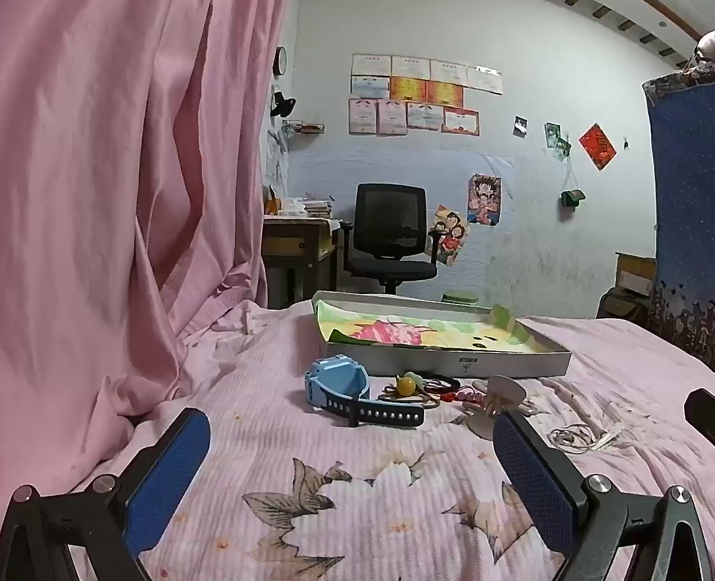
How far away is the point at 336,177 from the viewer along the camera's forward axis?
89.94 inches

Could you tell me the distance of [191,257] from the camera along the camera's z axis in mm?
605

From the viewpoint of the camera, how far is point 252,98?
986 millimetres

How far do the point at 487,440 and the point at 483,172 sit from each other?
94.47 inches

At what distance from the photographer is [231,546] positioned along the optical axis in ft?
0.434

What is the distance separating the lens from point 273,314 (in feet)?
3.020

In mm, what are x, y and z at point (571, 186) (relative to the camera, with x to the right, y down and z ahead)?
(1704, -861, 2232)

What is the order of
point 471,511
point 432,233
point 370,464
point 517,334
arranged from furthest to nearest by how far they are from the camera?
point 432,233, point 517,334, point 370,464, point 471,511

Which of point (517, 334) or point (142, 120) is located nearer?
point (142, 120)

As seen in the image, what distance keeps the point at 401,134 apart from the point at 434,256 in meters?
0.944

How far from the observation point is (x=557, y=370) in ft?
1.312

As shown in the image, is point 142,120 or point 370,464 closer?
point 370,464

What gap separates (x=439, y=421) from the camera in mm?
248

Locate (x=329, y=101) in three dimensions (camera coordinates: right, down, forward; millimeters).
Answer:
(-195, -1381, 2186)

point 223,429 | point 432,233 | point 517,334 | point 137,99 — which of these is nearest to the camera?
point 223,429

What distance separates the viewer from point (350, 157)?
225.9 centimetres

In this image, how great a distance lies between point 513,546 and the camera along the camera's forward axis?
0.426 feet

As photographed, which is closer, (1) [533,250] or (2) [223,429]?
(2) [223,429]

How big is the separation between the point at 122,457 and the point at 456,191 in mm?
2404

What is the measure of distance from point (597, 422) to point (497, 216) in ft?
7.472

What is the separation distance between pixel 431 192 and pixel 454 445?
2.271 meters

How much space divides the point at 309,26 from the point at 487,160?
1.742 metres

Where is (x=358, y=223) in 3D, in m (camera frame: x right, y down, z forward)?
(0.006, -0.424, 2.117)
